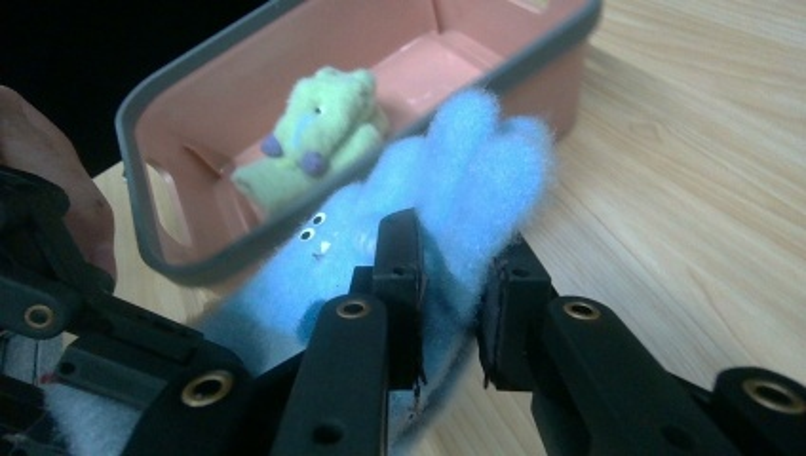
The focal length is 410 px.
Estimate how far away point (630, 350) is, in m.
0.061
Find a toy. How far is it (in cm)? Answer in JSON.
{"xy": [331, 128], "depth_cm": 26.2}
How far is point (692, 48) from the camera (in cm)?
27.8
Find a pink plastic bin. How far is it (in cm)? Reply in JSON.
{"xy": [434, 46], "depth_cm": 35.5}
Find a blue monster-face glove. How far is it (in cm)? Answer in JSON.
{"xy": [462, 173], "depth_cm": 9.4}
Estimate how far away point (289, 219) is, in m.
0.181
